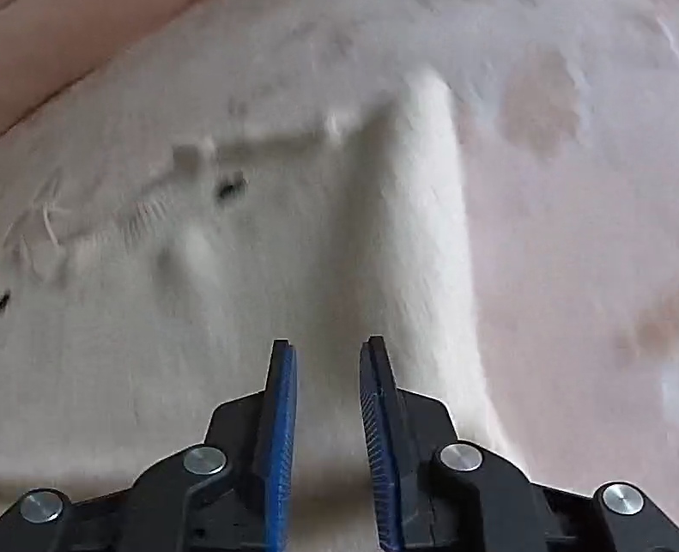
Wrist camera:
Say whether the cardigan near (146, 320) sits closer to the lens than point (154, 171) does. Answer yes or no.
yes

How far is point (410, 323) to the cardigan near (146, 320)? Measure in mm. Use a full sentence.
The distance from point (410, 323) to the cardigan near (146, 320) is 154 millimeters.

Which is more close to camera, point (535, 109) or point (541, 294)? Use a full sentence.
Of point (535, 109) and point (541, 294), the camera is closer to point (541, 294).

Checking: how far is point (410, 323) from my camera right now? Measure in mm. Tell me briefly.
The depth of point (410, 323) is 197 millimeters.

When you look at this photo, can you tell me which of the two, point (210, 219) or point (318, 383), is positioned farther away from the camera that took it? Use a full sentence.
Of point (210, 219) and point (318, 383), the one with the larger depth is point (210, 219).

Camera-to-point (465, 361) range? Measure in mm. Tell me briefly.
By my estimate, point (465, 361) is 185 millimeters from the camera.

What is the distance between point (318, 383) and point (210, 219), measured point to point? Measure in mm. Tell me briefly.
The distance from point (318, 383) to point (210, 219) is 143 millimeters.

